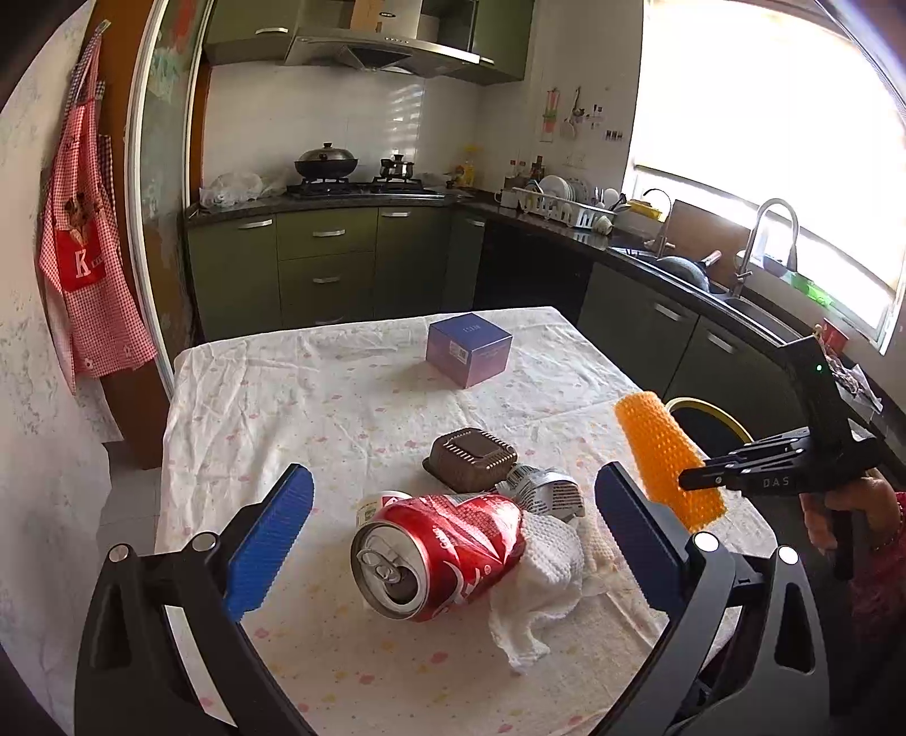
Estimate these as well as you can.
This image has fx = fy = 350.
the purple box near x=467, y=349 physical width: 11.2 cm
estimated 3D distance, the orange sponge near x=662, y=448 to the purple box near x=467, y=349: 23.9 cm
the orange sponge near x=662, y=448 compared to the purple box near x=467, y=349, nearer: The orange sponge
